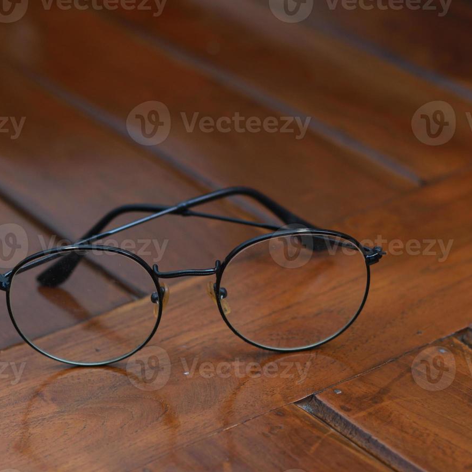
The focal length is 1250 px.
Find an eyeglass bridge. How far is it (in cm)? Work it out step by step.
Pixel: (186, 272)
Opposite edges: (154, 273), (218, 270)
Size in the image = √((218 - 154)² + (273 - 270)²) = 64 px
True size ≈ 2.1 cm
Distance = focal length · true size / size in the image = 1250 · 2.1 / 64 = 41.0 cm
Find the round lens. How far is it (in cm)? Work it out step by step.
Pixel: (83, 303)
Opposite edges: (10, 299), (157, 311)
Size in the image = √((157 - 10)² + (311 - 299)²) = 147 px
True size ≈ 5.2 cm
Distance = focal length · true size / size in the image = 1250 · 5.2 / 147 = 44.2 cm
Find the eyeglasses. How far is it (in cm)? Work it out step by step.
Pixel: (244, 288)
Opposite edges: (8, 300), (368, 272)
Size in the image = √((368 - 8)² + (300 - 272)²) = 361 px
True size ≈ 12.6 cm
Distance = focal length · true size / size in the image = 1250 · 12.6 / 361 = 43.6 cm
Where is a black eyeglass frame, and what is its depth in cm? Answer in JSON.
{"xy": [159, 275], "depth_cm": 41.2}
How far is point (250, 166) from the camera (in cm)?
52.1
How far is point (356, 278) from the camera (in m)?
0.442
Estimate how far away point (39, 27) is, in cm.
62.6
